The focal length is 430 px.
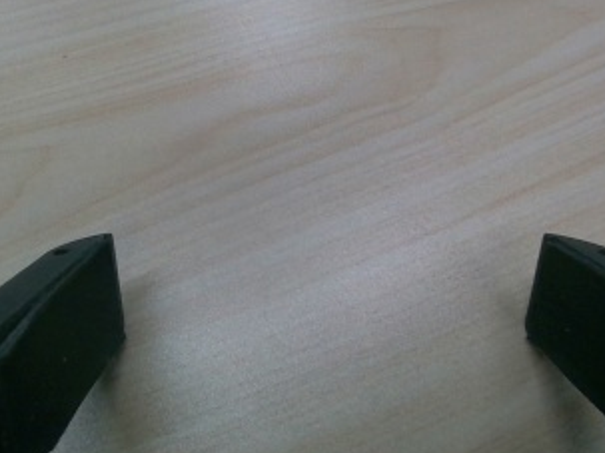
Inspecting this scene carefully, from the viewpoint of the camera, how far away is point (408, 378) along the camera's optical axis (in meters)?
0.100

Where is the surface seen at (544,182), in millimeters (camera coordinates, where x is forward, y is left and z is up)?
(125, -68, 12)

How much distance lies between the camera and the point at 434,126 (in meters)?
0.133

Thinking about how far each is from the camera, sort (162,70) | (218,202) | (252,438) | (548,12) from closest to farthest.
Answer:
(252,438), (218,202), (162,70), (548,12)

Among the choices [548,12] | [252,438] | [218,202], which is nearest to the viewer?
[252,438]

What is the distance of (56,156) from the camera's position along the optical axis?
4.75 inches

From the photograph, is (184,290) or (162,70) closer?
(184,290)

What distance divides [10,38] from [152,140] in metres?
0.069

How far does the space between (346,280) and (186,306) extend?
0.040 m

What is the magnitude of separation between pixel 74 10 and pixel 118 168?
7.2 cm

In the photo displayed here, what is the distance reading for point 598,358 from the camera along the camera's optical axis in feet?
0.230

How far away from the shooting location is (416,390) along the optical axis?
0.323 feet

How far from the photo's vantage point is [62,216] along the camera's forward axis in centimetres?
11.2

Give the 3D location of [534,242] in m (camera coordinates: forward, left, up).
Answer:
(0.117, -0.061, -0.004)

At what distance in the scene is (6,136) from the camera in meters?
0.123

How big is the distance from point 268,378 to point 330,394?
0.047 ft

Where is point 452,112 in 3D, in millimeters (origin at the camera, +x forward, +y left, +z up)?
(135, -46, 35)

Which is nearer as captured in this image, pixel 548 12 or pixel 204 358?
pixel 204 358

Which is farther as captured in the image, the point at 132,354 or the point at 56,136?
the point at 56,136

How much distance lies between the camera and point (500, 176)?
126mm

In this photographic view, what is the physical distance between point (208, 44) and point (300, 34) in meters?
0.031

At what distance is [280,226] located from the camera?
115 millimetres

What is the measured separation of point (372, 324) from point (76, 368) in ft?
0.211
